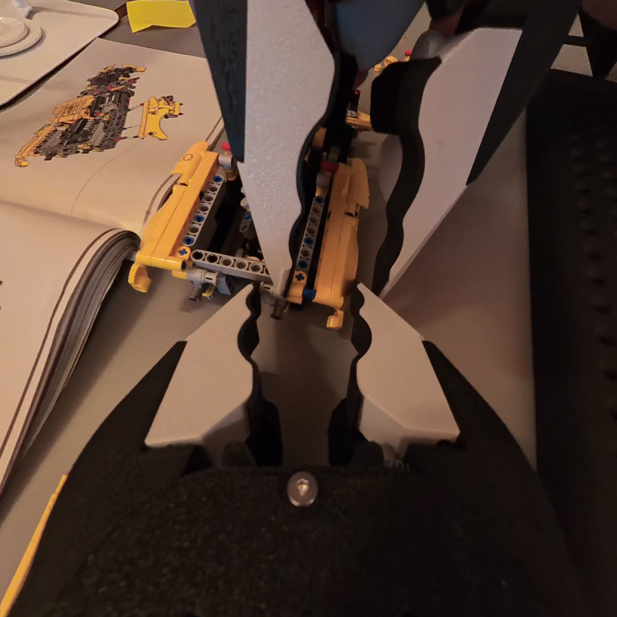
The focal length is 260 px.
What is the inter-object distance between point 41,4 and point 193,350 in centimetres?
54.8

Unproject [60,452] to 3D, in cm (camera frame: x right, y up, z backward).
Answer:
(-13.0, -7.5, -13.6)

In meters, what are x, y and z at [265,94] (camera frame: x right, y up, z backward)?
(-0.013, 0.063, -0.076)

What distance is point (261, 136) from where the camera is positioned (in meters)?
0.083

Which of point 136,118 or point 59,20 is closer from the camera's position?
point 136,118

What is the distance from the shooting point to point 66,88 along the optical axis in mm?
260

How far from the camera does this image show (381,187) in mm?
146

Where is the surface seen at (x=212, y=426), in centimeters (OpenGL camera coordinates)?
(-2.4, -2.9, -6.4)

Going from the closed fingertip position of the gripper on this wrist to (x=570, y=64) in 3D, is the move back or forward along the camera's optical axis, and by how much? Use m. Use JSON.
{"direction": "forward", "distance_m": 0.172}

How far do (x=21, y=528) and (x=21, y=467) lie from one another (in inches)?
1.07

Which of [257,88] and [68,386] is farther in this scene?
[68,386]

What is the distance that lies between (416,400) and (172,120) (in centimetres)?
31.3

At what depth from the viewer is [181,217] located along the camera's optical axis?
14.4 centimetres

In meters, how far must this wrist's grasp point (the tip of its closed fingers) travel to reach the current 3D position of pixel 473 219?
0.161

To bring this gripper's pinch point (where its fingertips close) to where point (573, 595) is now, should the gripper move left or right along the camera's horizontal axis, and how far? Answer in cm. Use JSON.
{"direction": "right", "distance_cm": 4.2}

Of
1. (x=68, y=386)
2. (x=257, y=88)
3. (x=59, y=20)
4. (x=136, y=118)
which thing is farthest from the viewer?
(x=59, y=20)

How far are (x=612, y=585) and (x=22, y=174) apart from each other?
1.359ft

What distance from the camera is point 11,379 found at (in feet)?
0.439

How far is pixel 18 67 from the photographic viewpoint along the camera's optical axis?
0.269 meters

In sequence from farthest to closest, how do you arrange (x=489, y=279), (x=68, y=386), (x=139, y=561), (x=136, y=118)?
(x=136, y=118), (x=489, y=279), (x=68, y=386), (x=139, y=561)

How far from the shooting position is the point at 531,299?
18.6cm

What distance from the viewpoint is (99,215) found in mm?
185

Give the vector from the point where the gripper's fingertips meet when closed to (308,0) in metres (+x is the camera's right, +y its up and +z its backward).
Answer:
(0.000, 0.066, 0.085)

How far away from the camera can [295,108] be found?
78 mm

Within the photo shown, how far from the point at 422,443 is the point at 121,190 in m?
0.244

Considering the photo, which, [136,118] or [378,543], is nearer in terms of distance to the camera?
[378,543]

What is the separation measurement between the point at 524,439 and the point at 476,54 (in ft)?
0.593
